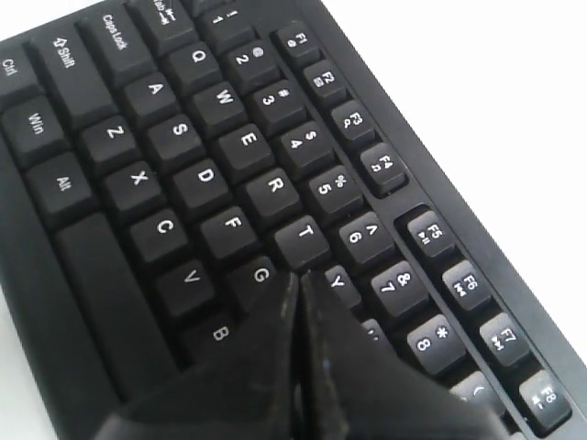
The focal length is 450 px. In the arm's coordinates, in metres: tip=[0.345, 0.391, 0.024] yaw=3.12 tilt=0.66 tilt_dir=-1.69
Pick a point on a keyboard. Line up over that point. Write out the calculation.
Keyboard: at (196, 148)
Spot straight below the gripper: (292, 330)
Gap right in the picture ≈ -0.033 m
Gap up in the picture ≈ 0.057 m
Picture right, in the arm's axes = (cos(yaw), sin(yaw)) = (cos(3.12), sin(3.12)) = (-1.000, 0.022)
Picture up, in the arm's axes = (-sin(yaw), cos(yaw)) = (-0.022, -1.000)
Move = gap right * picture right + gap up * picture up = -0.033 * (-1.000, 0.022) + 0.057 * (-0.022, -1.000) = (0.032, -0.058) m
Goal = tip + move = (0.345, 0.391) + (0.032, -0.058) = (0.377, 0.333) m
Distance to move = sqrt(0.032^2 + (-0.058)^2) = 0.066 m
Lined up before the move (within 0.02 m)? 0.066 >= 0.02, so no
